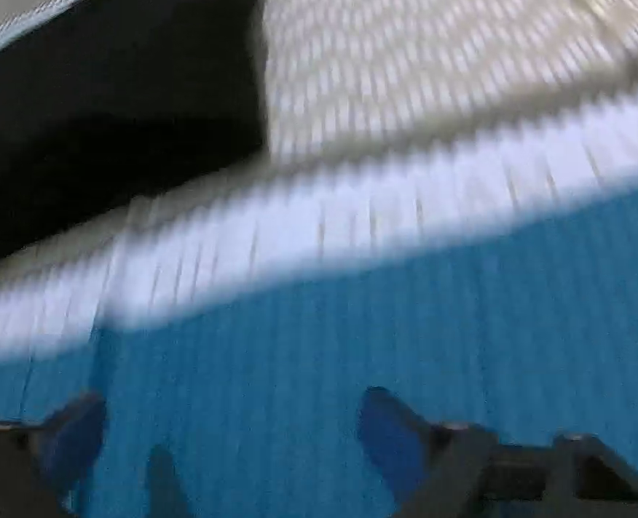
Distance of the surface at (291, 400) from the lens? -> roughly 16.8 cm
Could you tell me how far apart the surface at (278, 515) and the surface at (218, 500) really are? -> roughly 2.1 cm
Which has the larger distance to the camera, the surface at (274, 352) or the surface at (278, 515)? -> the surface at (274, 352)
what is distance between the surface at (181, 315) and the surface at (291, 400) -> roughly 5.9 cm
Need depth of the surface at (181, 315) from the camera. -> roughly 19.9 cm
Depth to the surface at (218, 500), please. -> roughly 15.4 cm
Tell me the distance between the surface at (359, 285) and the surface at (274, 352). -> roughly 3.6 cm
